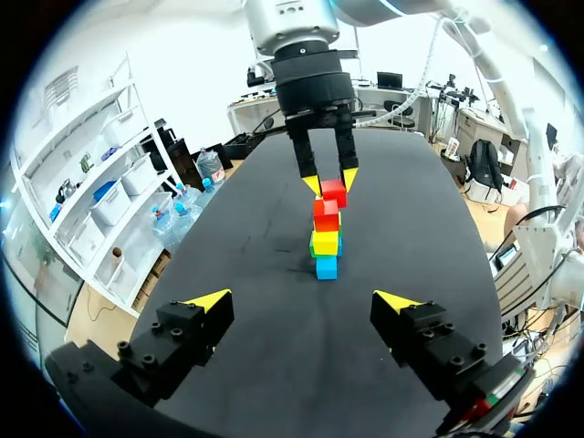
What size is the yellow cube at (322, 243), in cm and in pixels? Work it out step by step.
Physical span ≈ 3.1 cm
Edges: (313, 243), (338, 243)
Span in pixels = 338 - 313 = 25 px
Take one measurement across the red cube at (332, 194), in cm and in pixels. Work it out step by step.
Physical span ≈ 3.2 cm
Edges: (322, 195), (346, 193)
Span in pixels = sqrt((346 - 322)^2 + (195 - 193)^2) = 24 px
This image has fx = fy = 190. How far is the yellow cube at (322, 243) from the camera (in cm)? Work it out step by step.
Distance from the camera = focal length * physical span / span in pixels = 190 * 3.1 / 25 = 23.6 cm
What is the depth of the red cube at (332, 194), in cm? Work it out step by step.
Distance from the camera = focal length * physical span / span in pixels = 190 * 3.2 / 24 = 25.3 cm
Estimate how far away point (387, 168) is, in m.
0.49
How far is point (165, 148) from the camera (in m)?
1.47
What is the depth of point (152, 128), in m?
1.04
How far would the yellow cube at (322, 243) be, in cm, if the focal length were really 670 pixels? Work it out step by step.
Distance from the camera = focal length * physical span / span in pixels = 670 * 3.1 / 25 = 83.1 cm
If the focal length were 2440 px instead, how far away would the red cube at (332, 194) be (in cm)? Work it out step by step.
Distance from the camera = focal length * physical span / span in pixels = 2440 * 3.2 / 24 = 325.3 cm
